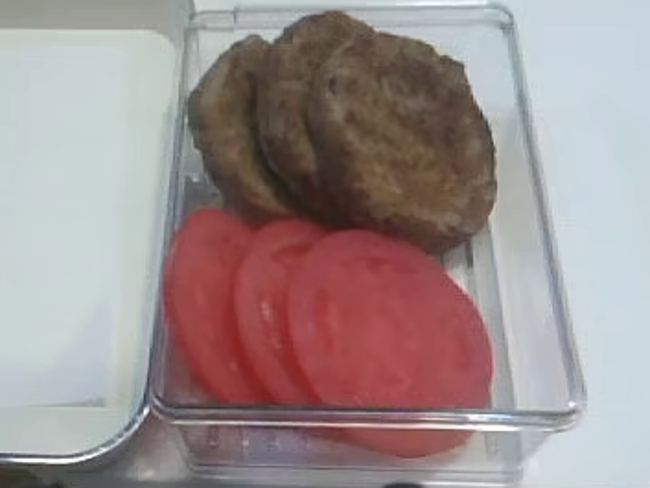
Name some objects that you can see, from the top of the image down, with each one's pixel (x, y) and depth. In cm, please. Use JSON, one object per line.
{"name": "brown burger patty", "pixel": [293, 63], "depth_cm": 33.0}
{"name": "brown burger patty", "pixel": [221, 120], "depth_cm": 33.7}
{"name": "brown burger patty", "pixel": [402, 139], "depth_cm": 33.9}
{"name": "red tomato slice", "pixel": [208, 249], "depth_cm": 31.3}
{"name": "clear plastic container", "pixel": [510, 269], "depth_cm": 35.8}
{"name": "red tomato slice", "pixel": [262, 280], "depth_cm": 30.9}
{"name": "red tomato slice", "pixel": [374, 321], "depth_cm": 31.2}

